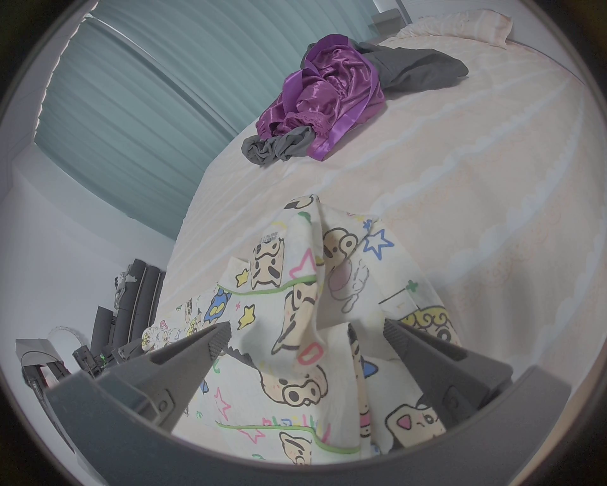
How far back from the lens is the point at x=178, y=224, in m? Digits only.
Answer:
1.772
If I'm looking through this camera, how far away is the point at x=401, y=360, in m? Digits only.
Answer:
0.078
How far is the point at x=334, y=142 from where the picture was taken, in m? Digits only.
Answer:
0.201
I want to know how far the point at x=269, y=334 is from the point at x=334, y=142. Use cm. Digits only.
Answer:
23.1
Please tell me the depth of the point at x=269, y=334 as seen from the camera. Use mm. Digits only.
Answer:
92
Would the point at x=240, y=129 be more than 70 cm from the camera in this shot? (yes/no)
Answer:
yes
